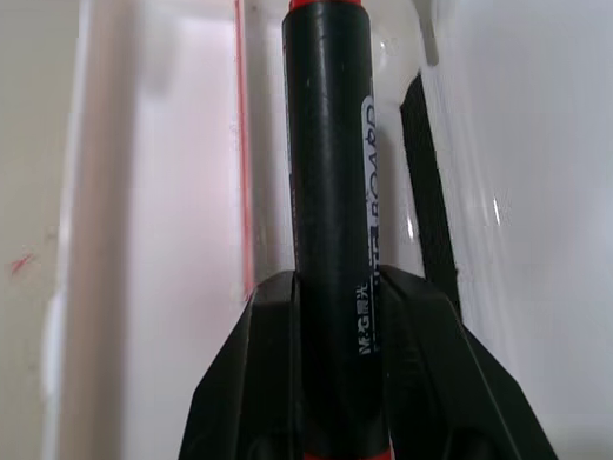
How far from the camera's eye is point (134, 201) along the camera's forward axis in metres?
0.120

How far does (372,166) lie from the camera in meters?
0.097

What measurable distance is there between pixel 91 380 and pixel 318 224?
0.065 m

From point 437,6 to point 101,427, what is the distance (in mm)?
140

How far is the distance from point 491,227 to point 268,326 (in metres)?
0.070

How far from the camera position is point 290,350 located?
69mm

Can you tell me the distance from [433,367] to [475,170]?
71 mm

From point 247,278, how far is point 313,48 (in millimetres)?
55

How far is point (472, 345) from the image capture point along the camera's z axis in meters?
0.069

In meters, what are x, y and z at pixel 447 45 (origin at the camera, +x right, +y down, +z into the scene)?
(0.039, -0.051, 0.129)

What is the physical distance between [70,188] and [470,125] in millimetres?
104

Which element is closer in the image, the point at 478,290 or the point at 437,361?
the point at 437,361

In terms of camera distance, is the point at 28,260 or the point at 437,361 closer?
the point at 437,361

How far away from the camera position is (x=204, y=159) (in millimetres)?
125

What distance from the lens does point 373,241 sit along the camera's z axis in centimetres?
9.4

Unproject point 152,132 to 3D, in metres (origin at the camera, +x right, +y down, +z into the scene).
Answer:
(-0.041, -0.026, 0.125)

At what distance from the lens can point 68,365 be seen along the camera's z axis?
4.15 inches

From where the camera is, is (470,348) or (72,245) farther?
(72,245)

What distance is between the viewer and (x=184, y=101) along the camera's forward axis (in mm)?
128

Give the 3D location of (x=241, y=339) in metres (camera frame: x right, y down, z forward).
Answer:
(-0.010, 0.017, 0.073)

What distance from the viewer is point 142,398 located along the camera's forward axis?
0.106 metres
